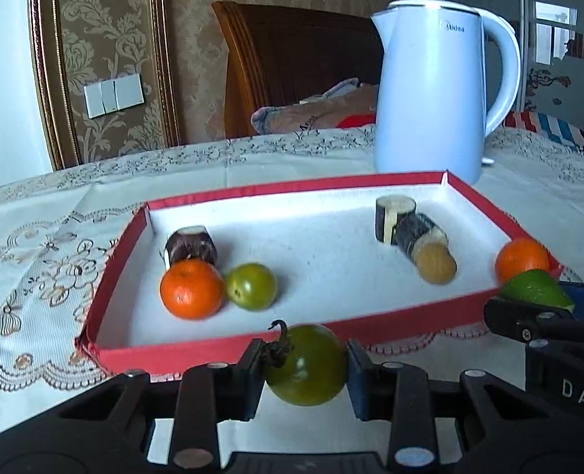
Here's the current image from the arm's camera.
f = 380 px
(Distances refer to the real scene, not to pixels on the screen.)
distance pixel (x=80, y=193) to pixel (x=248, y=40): 36.7 in
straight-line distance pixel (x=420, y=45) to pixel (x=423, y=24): 1.0 in
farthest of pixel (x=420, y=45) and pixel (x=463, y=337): pixel (x=420, y=45)
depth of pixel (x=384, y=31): 16.0 in
